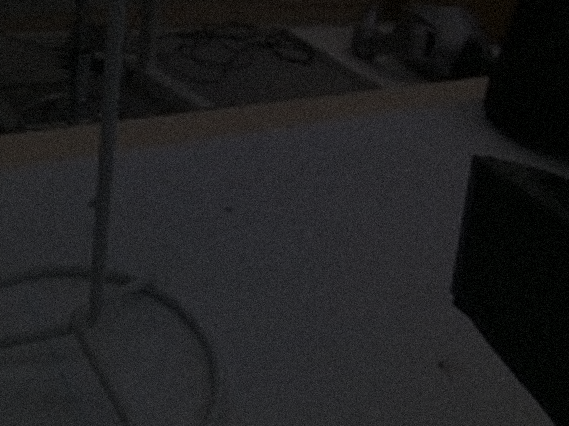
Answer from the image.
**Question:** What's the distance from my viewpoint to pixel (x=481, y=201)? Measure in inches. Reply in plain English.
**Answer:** The camera is separated from pixel (x=481, y=201) by 4.1 inches.

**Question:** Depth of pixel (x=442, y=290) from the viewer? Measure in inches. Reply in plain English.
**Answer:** Along the camera's viewing axis, pixel (x=442, y=290) is 15.5 inches out.

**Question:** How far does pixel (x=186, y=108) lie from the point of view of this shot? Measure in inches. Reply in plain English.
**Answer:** The camera is separated from pixel (x=186, y=108) by 79.4 inches.

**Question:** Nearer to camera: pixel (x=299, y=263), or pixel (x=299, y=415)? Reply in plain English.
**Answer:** Comparing how far pixel (x=299, y=263) and pixel (x=299, y=415) are from the camera, the nearer is pixel (x=299, y=415).

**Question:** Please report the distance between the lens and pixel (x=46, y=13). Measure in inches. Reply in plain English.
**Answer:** The range from the camera to pixel (x=46, y=13) is 100.1 inches.

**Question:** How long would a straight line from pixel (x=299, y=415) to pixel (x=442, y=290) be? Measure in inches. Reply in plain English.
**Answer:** Straight-line distance, pixel (x=299, y=415) to pixel (x=442, y=290): 5.4 inches.

